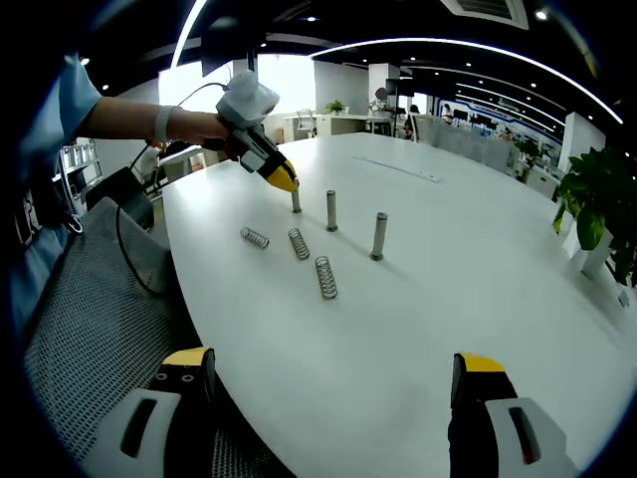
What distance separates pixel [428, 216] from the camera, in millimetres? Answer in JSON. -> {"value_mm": 328}
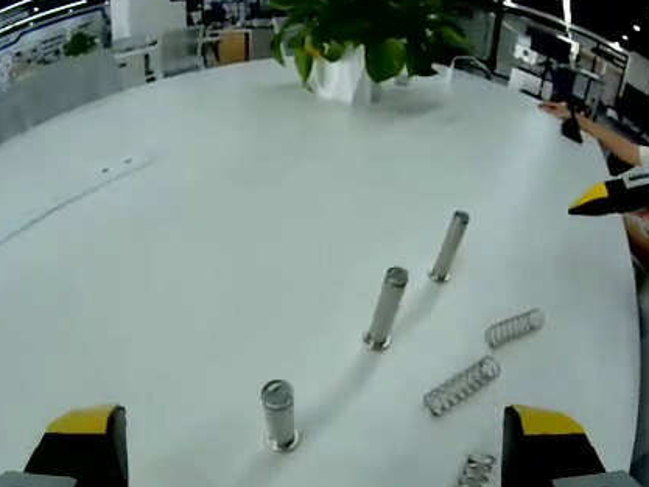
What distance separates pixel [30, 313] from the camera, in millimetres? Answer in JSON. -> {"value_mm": 182}
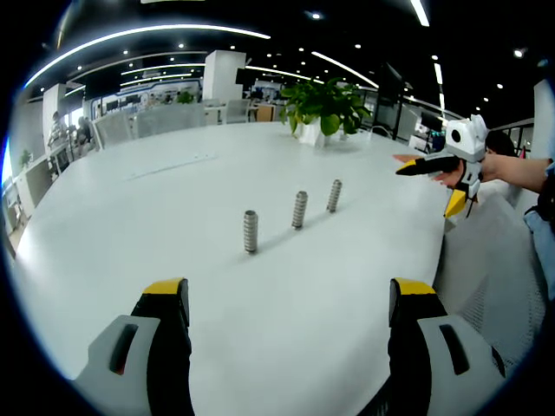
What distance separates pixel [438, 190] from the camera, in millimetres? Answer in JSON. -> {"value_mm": 512}
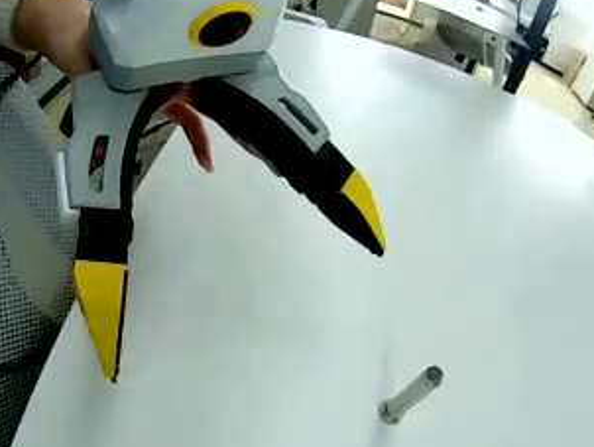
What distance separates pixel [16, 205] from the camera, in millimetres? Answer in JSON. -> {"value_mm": 231}
